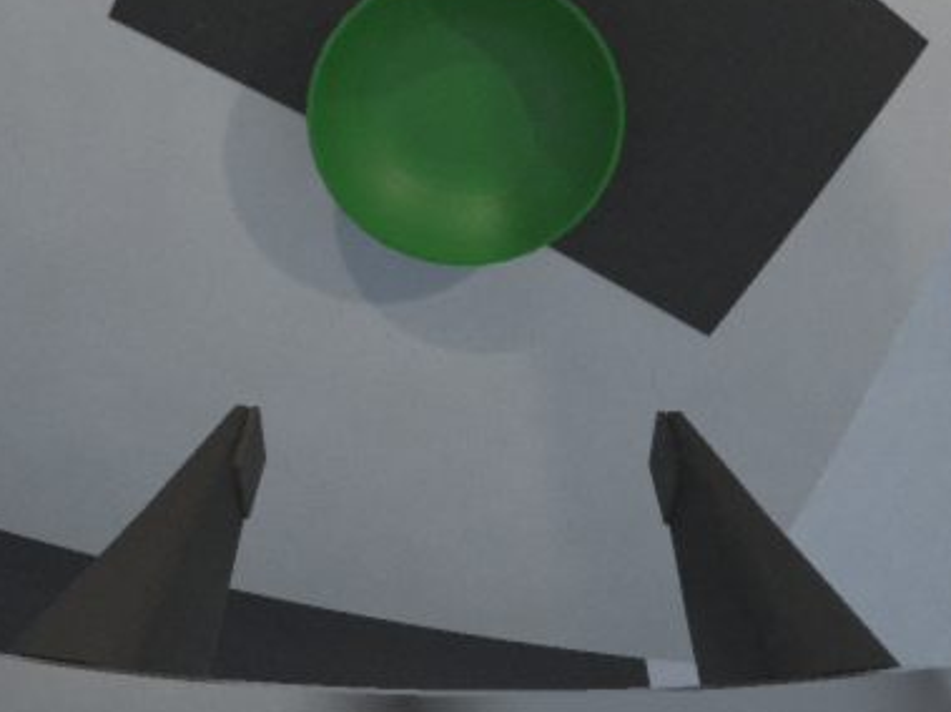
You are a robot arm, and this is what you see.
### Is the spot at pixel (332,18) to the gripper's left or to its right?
Left

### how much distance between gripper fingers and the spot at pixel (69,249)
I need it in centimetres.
40.8 cm

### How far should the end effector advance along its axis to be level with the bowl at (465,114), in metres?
0.313 m

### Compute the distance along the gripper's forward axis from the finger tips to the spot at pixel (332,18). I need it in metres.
0.317 m

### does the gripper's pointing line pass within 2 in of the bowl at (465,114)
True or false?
True

